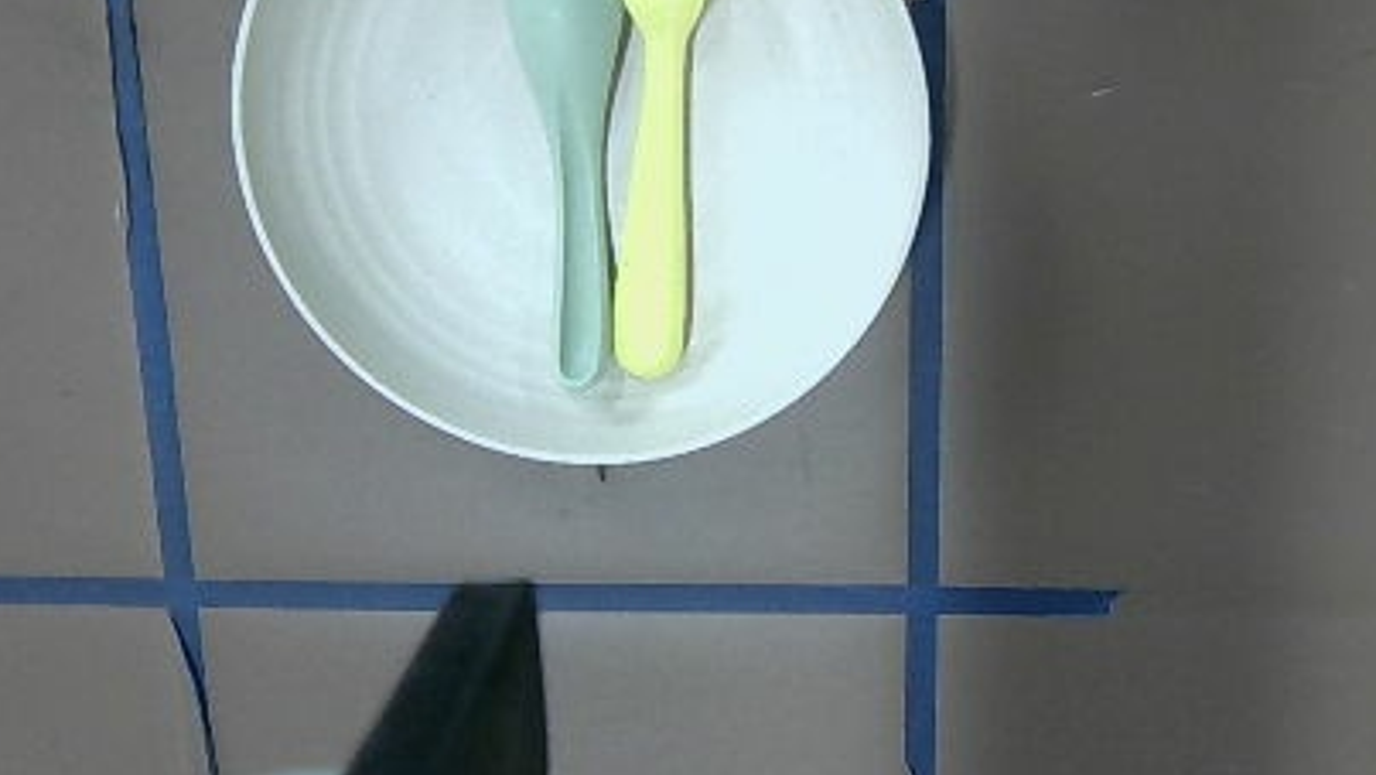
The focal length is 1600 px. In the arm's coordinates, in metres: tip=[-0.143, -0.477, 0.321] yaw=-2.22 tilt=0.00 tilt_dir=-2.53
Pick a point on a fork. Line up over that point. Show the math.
Fork: pixel (653, 151)
Where the gripper would land: (963, 136)
Offset right in the picture ≈ -0.090 m
Offset up in the picture ≈ -0.001 m
Picture right, in the arm's axes = (cos(yaw), sin(yaw)) = (cos(-2.22), sin(-2.22)) = (-0.605, -0.797)
Picture up, in the arm's axes = (-sin(yaw), cos(yaw)) = (0.797, -0.605)
Move = offset right × picture right + offset up × picture up = -0.090 × (-0.605, -0.797) + (-0.001) × (0.797, -0.605) = (0.054, 0.072) m
Goal = tip + move = (-0.143, -0.477) + (0.054, 0.072) = (-0.089, -0.405) m
Length of the move = √(0.054² + 0.072²) = 0.090 m
Lined up before moving (within 0.02 m)? 0.090 ≥ 0.02, so no
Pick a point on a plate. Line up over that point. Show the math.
Plate: pixel (387, 151)
Where the gripper would land: (963, 136)
Offset right in the picture ≈ -0.171 m
Offset up in the picture ≈ -0.001 m
Picture right, in the arm's axes = (cos(yaw), sin(yaw)) = (cos(-2.22), sin(-2.22)) = (-0.605, -0.797)
Picture up, in the arm's axes = (-sin(yaw), cos(yaw)) = (0.797, -0.605)
Move = offset right × picture right + offset up × picture up = -0.171 × (-0.605, -0.797) + (-0.001) × (0.797, -0.605) = (0.103, 0.137) m
Goal = tip + move = (-0.143, -0.477) + (0.103, 0.137) = (-0.040, -0.340) m
Length of the move = √(0.103² + 0.137²) = 0.171 m
Lined up before moving (within 0.02 m)? 0.171 ≥ 0.02, so no
